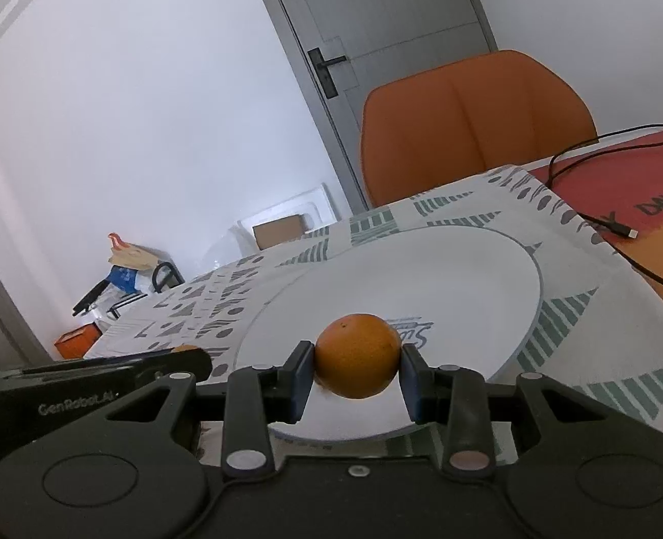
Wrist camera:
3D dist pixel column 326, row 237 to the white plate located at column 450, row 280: 0.246 m
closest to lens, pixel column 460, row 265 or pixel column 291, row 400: pixel column 291, row 400
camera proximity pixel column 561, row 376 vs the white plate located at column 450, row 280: pixel column 561, row 376
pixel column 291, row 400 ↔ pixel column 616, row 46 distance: 1.067 m
